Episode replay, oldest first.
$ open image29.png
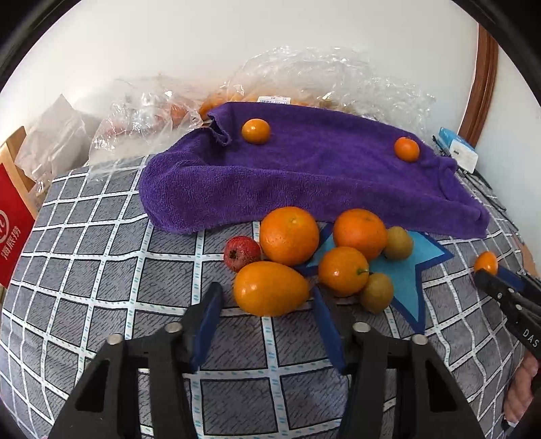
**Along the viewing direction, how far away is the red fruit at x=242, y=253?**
12.2 cm

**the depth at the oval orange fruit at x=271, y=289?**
9.7 cm

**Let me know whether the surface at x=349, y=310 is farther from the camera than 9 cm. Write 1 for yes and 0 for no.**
1

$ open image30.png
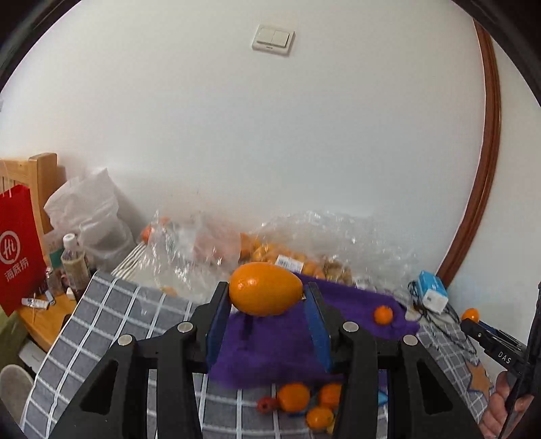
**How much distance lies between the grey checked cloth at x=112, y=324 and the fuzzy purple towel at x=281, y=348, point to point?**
24.0 cm

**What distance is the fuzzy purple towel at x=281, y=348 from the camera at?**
26.4 cm

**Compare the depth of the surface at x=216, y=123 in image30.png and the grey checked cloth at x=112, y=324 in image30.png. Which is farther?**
The surface at x=216, y=123 in image30.png

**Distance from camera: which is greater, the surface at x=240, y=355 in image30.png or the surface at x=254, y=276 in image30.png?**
The surface at x=240, y=355 in image30.png

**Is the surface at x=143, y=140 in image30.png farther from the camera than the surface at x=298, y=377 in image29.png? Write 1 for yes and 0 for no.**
1

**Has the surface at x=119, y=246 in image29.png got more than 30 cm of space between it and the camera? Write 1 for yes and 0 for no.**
0

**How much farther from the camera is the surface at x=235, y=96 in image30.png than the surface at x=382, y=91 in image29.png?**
9.0 cm

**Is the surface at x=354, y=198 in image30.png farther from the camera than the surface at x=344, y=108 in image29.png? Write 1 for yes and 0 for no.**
1

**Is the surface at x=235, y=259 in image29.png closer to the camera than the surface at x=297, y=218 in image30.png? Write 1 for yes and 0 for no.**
1

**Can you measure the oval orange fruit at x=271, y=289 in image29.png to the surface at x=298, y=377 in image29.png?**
5.2 cm

